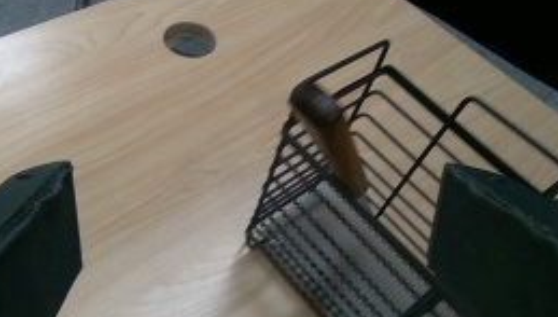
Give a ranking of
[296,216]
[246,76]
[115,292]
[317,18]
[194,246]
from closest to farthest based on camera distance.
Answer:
[115,292]
[194,246]
[296,216]
[246,76]
[317,18]

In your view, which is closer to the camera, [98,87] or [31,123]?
[31,123]

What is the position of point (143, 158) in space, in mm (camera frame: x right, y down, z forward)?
(-103, 0, 347)

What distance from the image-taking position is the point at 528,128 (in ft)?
1.515

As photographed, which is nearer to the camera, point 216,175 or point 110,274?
point 110,274

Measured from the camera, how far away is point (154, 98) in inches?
15.21

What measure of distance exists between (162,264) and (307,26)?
0.293m

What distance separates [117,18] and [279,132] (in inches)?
7.61

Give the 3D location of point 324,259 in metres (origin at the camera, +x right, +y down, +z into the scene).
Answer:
(0.030, 0.069, 0.317)

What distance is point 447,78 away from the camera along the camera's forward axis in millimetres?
482

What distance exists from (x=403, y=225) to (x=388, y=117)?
0.111m

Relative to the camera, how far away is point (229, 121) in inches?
15.28

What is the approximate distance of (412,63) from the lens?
48.5 cm

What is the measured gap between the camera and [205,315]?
0.286 meters

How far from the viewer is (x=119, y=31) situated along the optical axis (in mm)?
427

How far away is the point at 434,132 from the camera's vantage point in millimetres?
439

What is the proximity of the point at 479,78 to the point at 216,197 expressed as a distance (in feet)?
0.999
